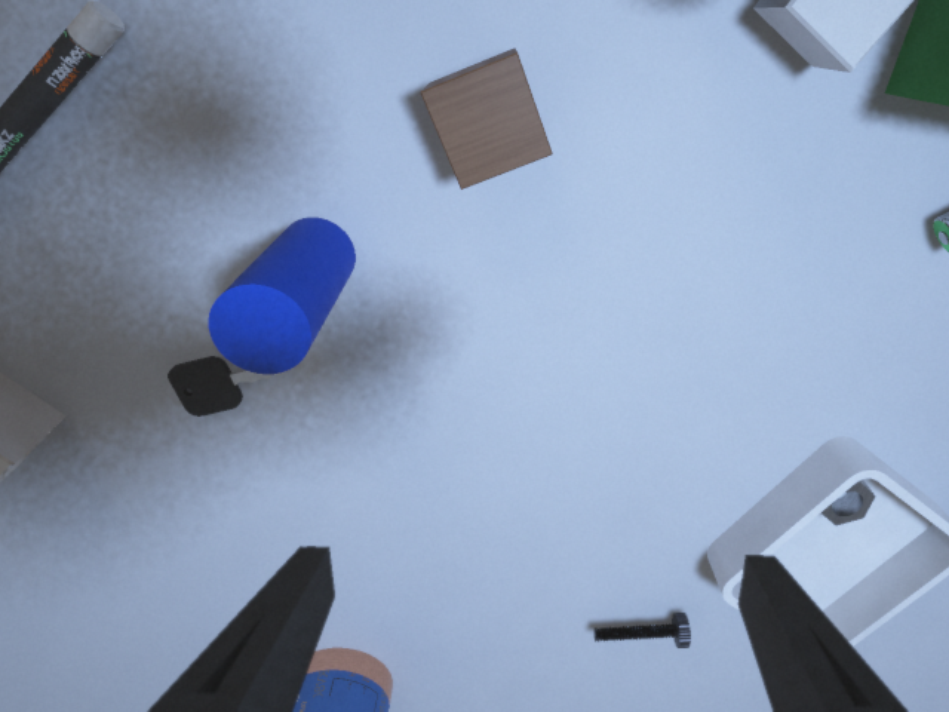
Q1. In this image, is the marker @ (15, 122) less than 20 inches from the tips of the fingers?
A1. yes

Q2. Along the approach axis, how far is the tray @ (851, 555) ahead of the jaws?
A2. 23.5 centimetres

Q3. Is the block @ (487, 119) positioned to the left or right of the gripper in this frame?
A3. left

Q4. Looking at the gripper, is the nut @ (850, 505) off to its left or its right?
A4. right

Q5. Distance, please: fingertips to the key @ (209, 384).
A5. 25.9 centimetres

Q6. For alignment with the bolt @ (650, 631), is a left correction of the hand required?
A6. no

